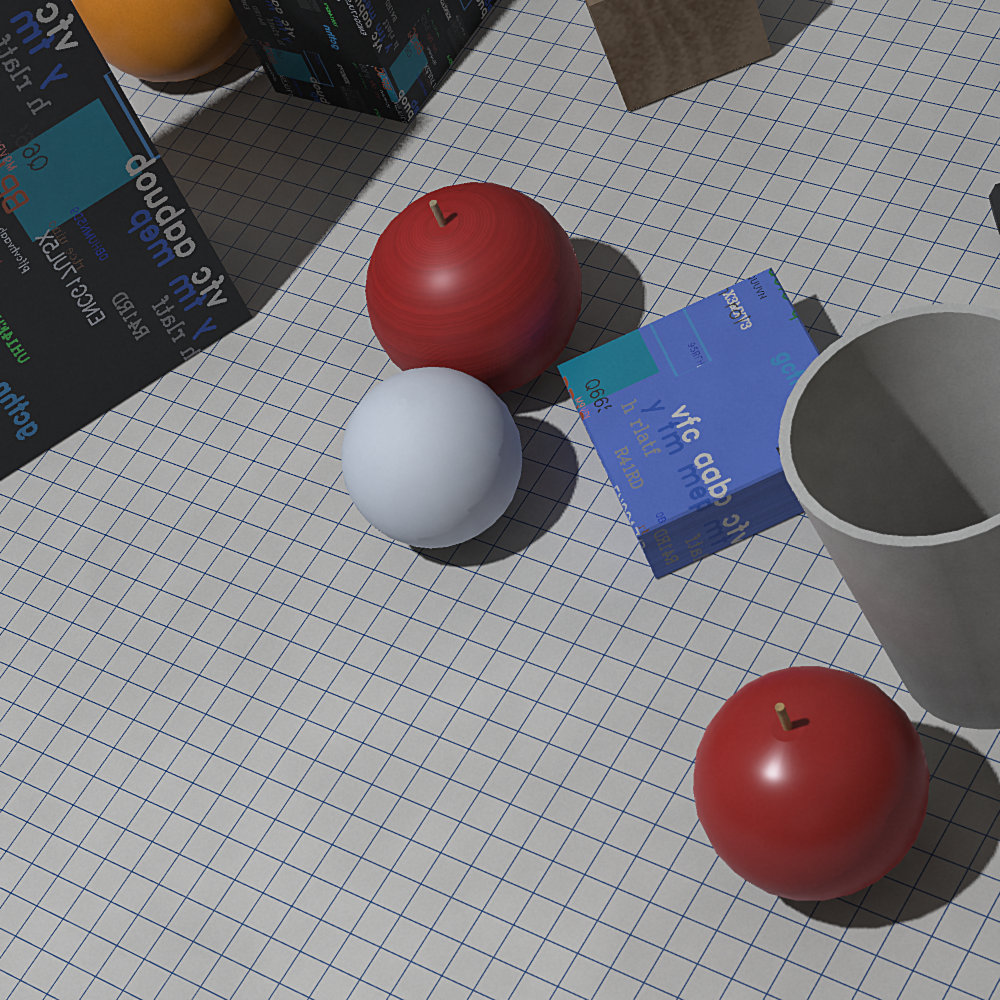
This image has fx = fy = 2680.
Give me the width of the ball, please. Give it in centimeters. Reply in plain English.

About 5.6cm.

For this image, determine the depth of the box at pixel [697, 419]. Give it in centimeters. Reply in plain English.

Its depth is about 82.2cm.

